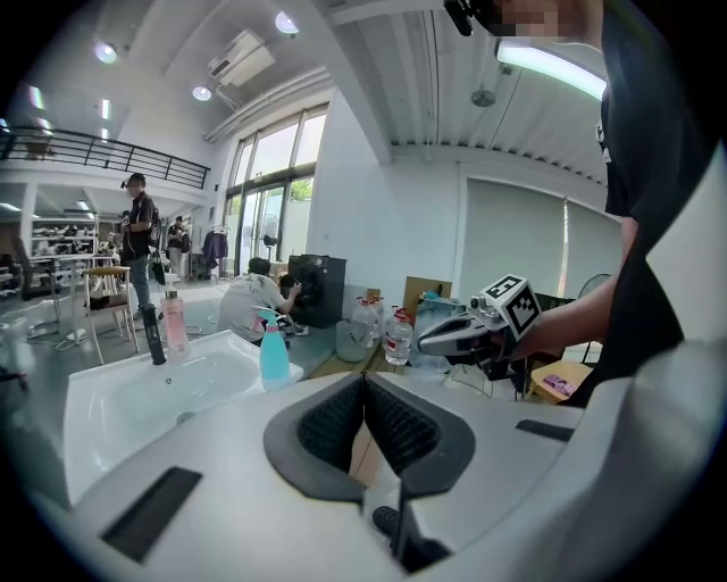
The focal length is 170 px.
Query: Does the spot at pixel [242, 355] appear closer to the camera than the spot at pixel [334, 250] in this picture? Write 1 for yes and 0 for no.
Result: 1
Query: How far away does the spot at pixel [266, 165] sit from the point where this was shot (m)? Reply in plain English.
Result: Close to 3.51 m.
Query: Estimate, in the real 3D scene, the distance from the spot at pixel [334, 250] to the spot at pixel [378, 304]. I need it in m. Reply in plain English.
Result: Straight line: 1.27 m.
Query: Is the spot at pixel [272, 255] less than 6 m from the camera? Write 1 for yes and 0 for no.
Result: 1
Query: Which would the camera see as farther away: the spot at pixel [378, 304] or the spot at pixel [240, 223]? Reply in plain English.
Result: The spot at pixel [240, 223] is the more distant one.
